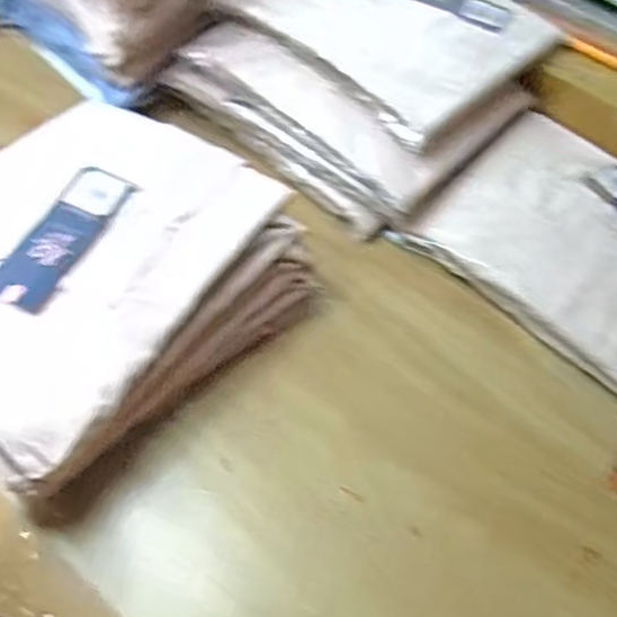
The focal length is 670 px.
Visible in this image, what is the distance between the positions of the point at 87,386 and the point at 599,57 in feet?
1.74

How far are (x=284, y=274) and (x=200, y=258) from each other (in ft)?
0.23

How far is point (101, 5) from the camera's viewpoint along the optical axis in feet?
1.94

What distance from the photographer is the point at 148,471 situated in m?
0.46

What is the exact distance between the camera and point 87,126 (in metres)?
0.54

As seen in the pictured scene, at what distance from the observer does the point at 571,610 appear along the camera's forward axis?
42.4 cm

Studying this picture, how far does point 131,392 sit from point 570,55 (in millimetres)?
497

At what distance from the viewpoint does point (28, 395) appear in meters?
0.41

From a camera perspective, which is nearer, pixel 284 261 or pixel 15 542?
pixel 15 542

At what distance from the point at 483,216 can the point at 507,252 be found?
0.132 feet

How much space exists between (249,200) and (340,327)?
123 millimetres

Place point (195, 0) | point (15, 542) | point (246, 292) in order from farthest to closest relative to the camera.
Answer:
1. point (195, 0)
2. point (246, 292)
3. point (15, 542)

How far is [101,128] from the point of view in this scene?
21.33 inches

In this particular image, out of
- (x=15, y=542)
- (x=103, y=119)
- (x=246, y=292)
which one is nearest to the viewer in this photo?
(x=15, y=542)

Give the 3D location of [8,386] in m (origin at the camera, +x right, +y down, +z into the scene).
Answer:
(-0.189, 0.050, 0.418)

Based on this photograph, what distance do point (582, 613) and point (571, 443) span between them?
120mm

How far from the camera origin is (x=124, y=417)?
1.447 ft

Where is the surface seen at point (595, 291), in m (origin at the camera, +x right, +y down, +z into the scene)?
(0.227, -0.013, 0.543)

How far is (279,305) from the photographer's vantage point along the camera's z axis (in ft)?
1.70

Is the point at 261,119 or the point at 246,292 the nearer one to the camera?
the point at 246,292

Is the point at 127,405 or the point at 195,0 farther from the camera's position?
the point at 195,0

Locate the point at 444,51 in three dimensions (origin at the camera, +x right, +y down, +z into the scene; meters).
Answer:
(0.117, -0.220, 0.608)

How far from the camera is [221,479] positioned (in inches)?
18.11
